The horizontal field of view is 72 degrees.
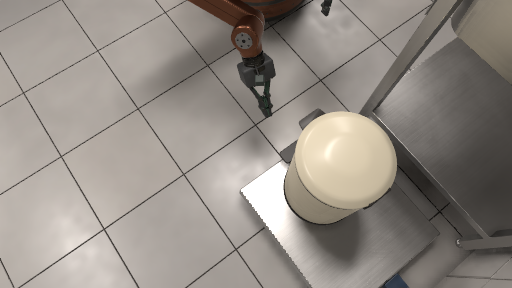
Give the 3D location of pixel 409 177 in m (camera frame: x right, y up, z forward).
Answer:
(0.567, -0.124, 1.297)

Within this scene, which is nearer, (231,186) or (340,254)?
(340,254)

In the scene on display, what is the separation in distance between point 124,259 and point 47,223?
30.8 centimetres

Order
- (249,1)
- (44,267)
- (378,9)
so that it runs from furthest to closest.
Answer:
(378,9) → (249,1) → (44,267)

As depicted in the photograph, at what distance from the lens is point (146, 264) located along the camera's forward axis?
1.188 m

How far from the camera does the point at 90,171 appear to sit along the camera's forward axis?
1.293m

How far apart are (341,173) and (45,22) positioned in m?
1.429

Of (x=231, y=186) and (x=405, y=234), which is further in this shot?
(x=231, y=186)

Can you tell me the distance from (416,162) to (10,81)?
1.559 metres

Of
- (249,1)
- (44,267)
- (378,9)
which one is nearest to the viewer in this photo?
(44,267)

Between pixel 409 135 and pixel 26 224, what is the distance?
1.340m

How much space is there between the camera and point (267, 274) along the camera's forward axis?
1181mm

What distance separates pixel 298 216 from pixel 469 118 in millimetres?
651

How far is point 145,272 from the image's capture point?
1.179m

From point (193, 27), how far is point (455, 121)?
1.077m

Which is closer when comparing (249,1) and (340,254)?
(340,254)

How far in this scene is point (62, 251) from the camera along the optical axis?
1.199 meters

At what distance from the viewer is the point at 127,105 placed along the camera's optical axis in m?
1.382

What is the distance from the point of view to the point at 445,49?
1.246 metres

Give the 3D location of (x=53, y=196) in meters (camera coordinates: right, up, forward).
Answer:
(-0.728, -0.189, 1.261)

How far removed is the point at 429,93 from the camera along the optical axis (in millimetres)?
1187

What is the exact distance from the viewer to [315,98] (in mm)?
1400

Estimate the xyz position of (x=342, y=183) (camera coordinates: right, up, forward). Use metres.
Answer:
(0.201, -0.092, 0.814)
